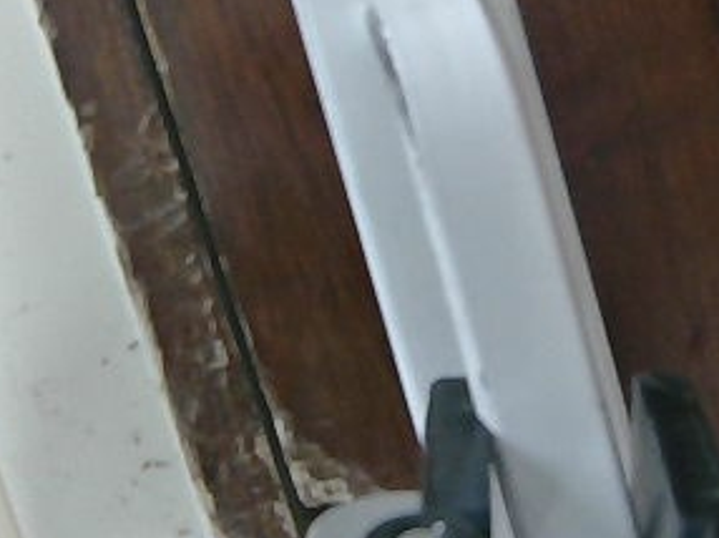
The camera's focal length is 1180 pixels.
Please report the distance between the lens and pixel <579, 531>. Report lengths in inches. Write numbers in words.
=> Six inches
Please verify whether the lens is less than 20 inches from pixel <144, 204>. Yes or no?
=> Yes
How far from the camera would you say pixel <700, 282> is (inches)? Write numbers in words.
=> Seven inches
camera to pixel <285, 292> distance pls
Report lengths in inches. Write numbers in words.
=> Seven inches
